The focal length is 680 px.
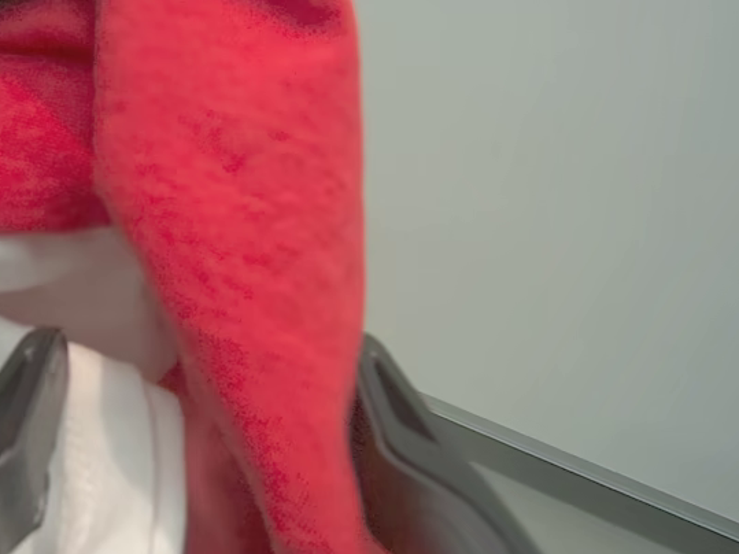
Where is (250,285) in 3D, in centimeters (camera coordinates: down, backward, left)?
(0.1, -8.8, 1.5)

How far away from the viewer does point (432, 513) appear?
0.257 feet

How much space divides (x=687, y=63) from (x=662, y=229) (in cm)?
12.7

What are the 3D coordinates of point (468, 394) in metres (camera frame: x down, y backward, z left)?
(0.124, -0.760, -0.101)

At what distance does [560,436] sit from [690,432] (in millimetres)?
110

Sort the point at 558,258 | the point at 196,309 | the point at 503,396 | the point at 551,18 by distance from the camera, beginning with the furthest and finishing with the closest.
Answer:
the point at 503,396
the point at 558,258
the point at 551,18
the point at 196,309

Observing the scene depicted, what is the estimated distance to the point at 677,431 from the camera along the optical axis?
2.261 ft

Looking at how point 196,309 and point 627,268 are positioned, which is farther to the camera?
point 627,268

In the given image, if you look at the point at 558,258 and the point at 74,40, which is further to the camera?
the point at 558,258

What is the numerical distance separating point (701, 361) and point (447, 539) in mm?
641

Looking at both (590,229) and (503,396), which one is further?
(503,396)

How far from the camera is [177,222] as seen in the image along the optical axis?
0.09 meters

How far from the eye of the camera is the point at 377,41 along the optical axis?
64.3cm

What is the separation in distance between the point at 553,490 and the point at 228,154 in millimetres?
783

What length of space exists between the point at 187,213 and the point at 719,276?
0.61 meters

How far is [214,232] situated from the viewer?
0.09 metres

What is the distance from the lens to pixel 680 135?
1.949 ft

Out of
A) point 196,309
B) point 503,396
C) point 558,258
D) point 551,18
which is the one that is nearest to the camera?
point 196,309

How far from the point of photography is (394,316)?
753 millimetres

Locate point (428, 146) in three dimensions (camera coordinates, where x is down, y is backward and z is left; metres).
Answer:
(-0.118, -0.667, -0.049)

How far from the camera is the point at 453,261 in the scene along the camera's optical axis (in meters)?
0.70

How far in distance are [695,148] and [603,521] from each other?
0.40 meters

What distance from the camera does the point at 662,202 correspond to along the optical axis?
618 millimetres
